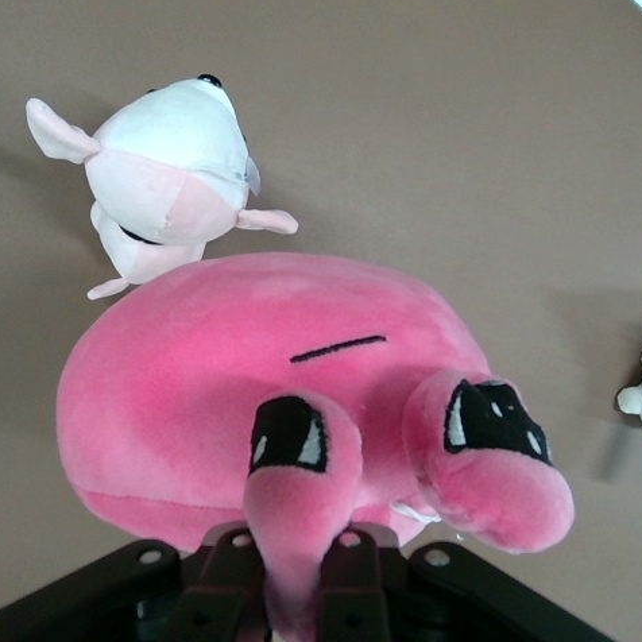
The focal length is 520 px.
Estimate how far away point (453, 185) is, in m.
0.576
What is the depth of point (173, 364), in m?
0.168
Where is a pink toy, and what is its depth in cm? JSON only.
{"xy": [297, 395], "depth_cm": 15.0}
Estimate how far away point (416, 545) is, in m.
0.440
